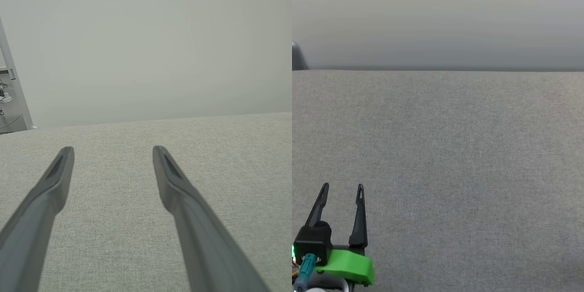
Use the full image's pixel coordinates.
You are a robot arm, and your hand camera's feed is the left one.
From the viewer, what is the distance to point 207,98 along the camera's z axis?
0.72m

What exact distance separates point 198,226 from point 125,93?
637 millimetres

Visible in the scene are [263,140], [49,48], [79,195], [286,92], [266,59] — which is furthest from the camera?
[286,92]

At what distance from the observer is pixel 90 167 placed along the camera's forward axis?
304mm

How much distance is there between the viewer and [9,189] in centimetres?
26.2

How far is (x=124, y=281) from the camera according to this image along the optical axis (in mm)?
184

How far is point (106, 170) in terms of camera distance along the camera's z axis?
299 millimetres

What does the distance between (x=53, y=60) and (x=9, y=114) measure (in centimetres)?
115.0

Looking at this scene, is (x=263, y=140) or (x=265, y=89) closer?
(x=263, y=140)

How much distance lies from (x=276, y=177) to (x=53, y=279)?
0.984 ft

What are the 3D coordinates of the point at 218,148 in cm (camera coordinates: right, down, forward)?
(11.5, 0.4, 35.3)

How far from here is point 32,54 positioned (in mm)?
548

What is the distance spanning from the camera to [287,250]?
218 millimetres

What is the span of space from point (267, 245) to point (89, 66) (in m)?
0.59

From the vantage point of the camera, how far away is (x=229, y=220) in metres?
0.24

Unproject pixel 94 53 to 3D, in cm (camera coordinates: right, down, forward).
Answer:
(-15.5, -28.5, 57.7)

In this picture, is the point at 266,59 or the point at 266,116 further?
the point at 266,59

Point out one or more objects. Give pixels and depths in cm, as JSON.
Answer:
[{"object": "pale panel", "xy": [170, 61], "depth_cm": 62.7}]
